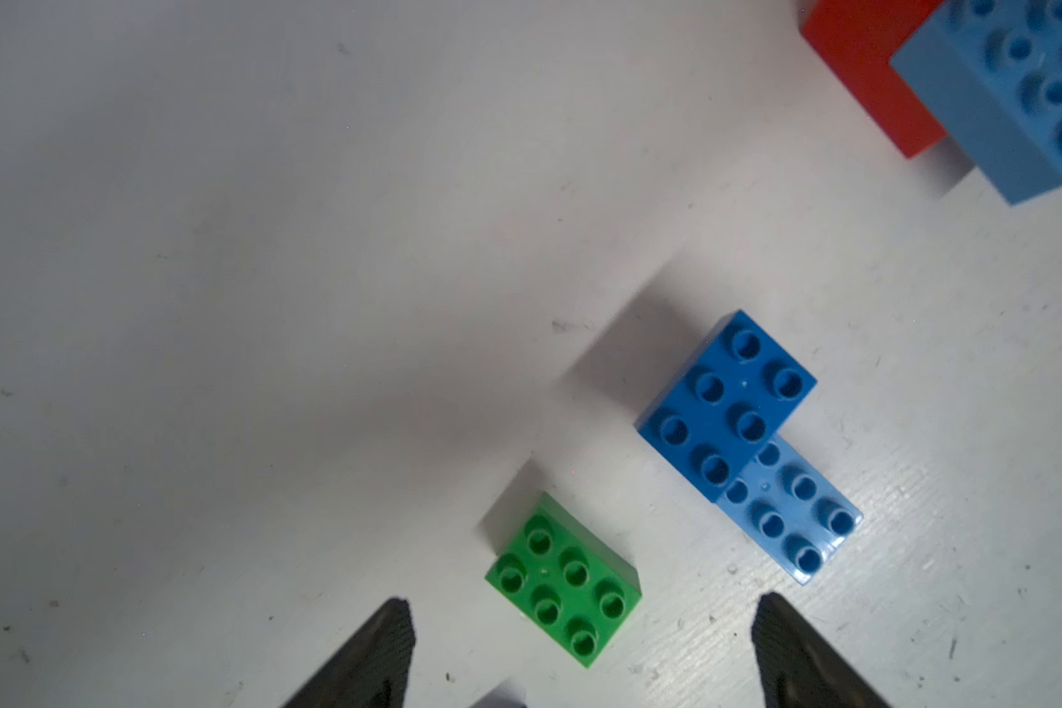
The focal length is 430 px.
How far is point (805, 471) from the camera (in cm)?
14.5
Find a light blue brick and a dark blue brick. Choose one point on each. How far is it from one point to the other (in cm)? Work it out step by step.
Light blue brick: at (795, 514), depth ≈ 14.9 cm
Dark blue brick: at (727, 401), depth ≈ 13.2 cm
Offset in the image plane ≈ 4.8 cm
Depth offset = 14.9 - 13.2 = 1.7 cm
Distance = √(offset in the image plane² + depth offset²) = √(4.8² + 1.7²) = 5.1 cm
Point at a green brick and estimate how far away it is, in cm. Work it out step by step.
Location: (563, 579)
Edges: (515, 535), (619, 626)
Span in pixels = √((619 - 515)² + (626 - 535)²) = 138 px
True span ≈ 4.8 cm
Depth = focal length × true span / span in pixels = 430 × 4.8 / 138 = 15.0 cm
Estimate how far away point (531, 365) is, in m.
0.172
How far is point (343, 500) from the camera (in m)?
0.175
